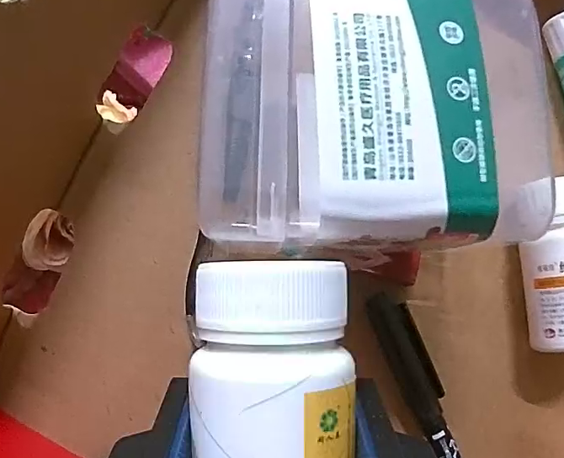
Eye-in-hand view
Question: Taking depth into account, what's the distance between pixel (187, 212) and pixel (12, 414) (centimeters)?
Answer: 10.1 centimeters

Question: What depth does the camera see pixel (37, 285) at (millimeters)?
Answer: 170 millimeters

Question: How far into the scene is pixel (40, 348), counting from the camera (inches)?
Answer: 6.7 inches

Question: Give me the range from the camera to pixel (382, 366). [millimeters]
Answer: 171 millimeters

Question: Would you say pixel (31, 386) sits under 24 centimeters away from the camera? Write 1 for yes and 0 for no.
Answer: 1

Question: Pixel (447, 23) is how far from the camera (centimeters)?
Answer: 10.2 centimeters

